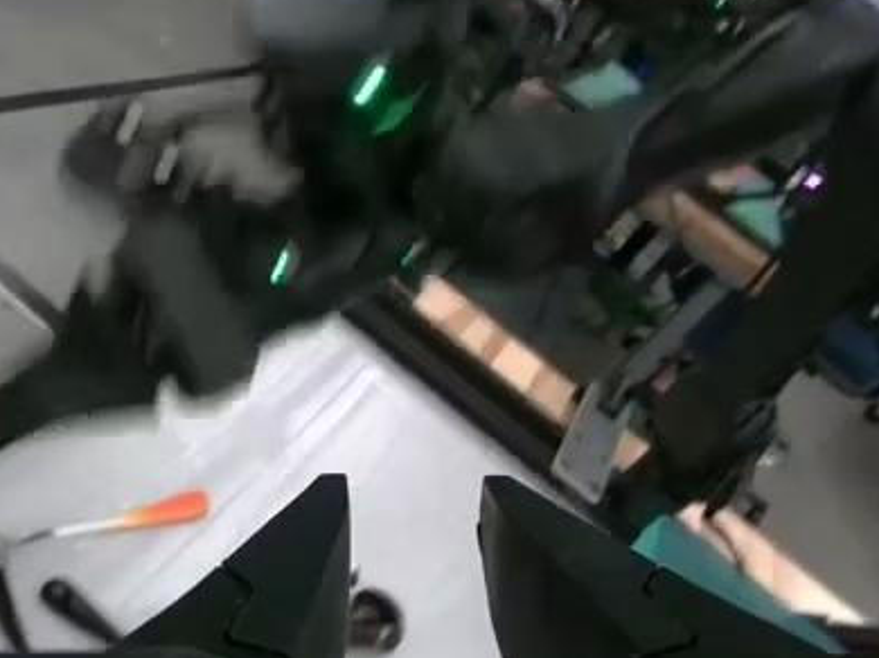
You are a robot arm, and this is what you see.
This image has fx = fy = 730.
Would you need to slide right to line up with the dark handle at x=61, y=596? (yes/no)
No.

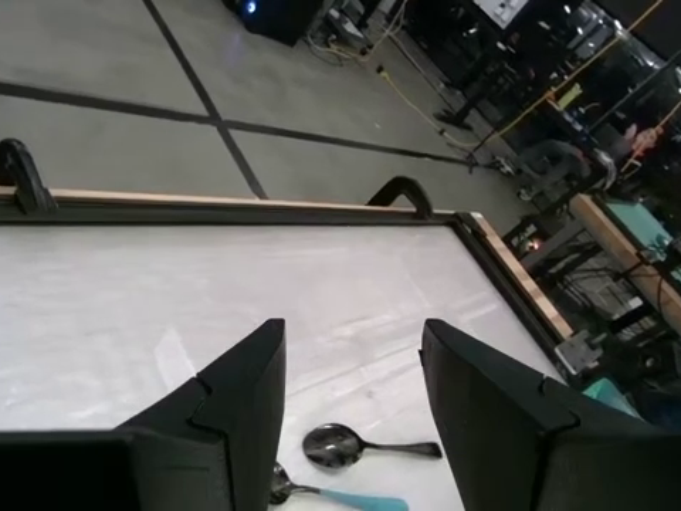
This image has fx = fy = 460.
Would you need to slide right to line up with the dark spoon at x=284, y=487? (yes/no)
No.

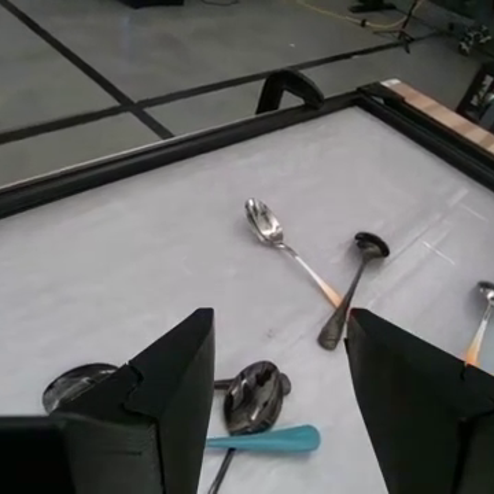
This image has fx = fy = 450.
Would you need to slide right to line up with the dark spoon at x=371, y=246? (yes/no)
Yes.

